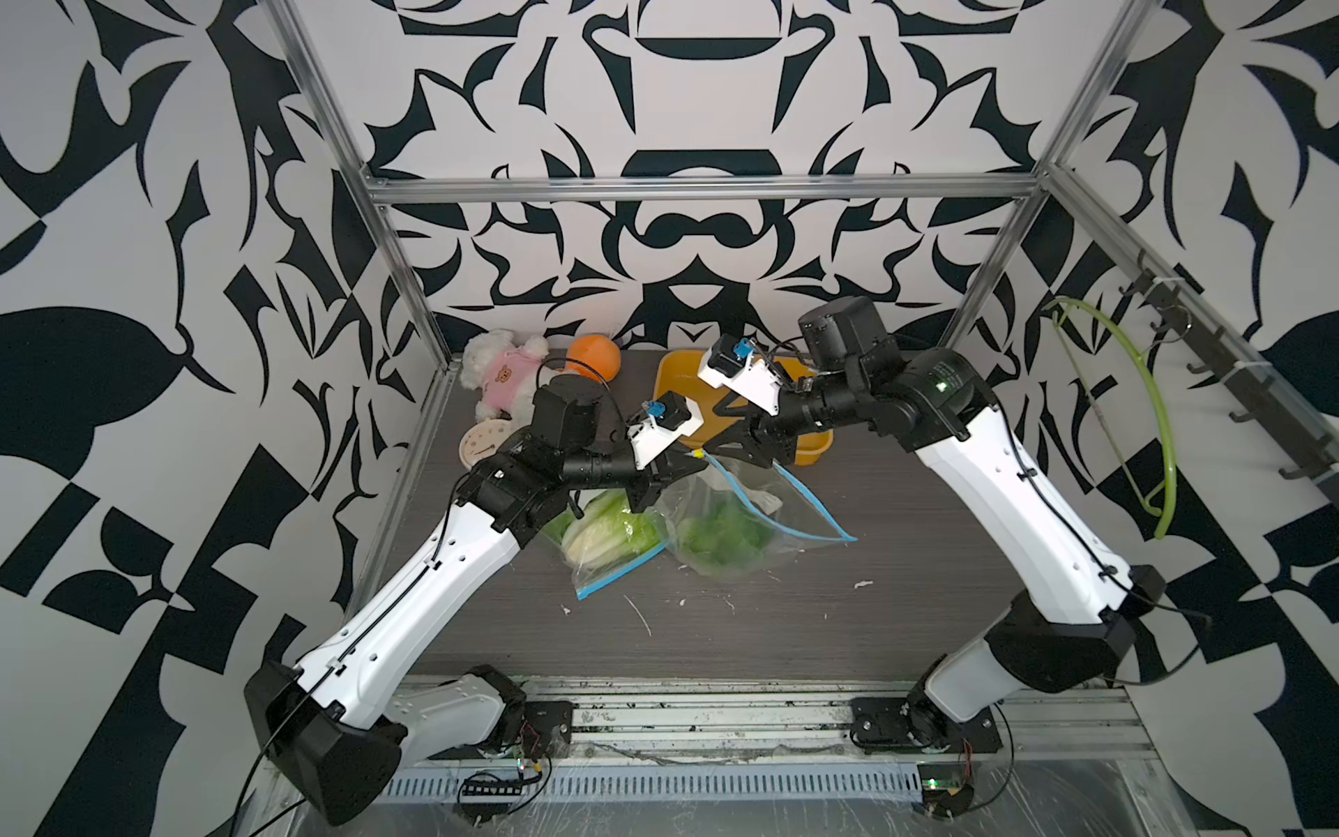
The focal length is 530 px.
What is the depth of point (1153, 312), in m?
0.71
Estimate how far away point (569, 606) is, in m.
0.87
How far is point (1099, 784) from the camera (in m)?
0.72
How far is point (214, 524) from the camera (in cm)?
64.7
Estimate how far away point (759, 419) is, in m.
0.55
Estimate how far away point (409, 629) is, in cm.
41.7
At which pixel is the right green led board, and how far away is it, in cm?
(943, 786), 71.3 cm
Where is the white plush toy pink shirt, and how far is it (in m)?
(494, 363), 1.088 m
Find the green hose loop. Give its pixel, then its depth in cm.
(1168, 490), 67.5 cm
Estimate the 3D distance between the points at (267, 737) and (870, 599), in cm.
80.1
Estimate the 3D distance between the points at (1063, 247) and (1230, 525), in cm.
48.2
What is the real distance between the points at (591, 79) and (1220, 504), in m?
1.05
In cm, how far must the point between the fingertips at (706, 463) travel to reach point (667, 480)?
9.5
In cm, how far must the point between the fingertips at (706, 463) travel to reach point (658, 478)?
10.3
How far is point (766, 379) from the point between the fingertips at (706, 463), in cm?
16.6
